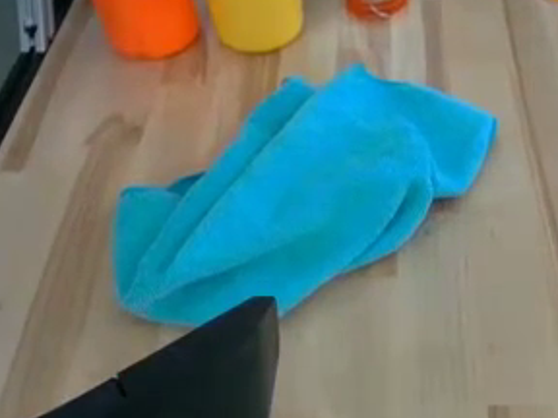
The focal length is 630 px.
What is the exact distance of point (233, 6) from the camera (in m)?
0.487

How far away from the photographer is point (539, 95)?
444 millimetres

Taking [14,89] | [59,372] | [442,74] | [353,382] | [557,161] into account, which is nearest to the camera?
[353,382]

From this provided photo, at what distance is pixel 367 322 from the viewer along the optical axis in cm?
35.1

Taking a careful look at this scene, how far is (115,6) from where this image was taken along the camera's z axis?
1.616 feet

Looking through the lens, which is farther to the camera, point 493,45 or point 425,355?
point 493,45

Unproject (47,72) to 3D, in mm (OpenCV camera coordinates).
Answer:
(-174, -105, 534)

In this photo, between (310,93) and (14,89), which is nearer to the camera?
(310,93)

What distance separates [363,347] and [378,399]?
0.031 meters

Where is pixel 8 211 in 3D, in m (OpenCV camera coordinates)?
(-0.168, 0.002, 0.444)

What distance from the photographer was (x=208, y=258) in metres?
0.337

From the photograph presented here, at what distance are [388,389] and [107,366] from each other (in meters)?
0.151

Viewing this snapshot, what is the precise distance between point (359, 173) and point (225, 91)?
6.81 inches

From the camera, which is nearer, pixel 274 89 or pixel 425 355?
pixel 425 355

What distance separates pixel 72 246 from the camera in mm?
418

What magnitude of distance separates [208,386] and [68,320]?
0.326m

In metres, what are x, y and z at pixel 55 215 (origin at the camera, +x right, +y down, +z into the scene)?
(-0.138, 0.005, 0.436)

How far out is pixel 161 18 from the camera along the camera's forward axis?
19.63 inches

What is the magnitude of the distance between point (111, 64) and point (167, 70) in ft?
0.152

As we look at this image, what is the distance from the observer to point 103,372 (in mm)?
359

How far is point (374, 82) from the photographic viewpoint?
435 mm

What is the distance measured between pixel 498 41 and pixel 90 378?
1.243 feet

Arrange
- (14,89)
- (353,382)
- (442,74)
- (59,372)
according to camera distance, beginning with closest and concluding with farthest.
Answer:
(353,382) < (59,372) < (442,74) < (14,89)
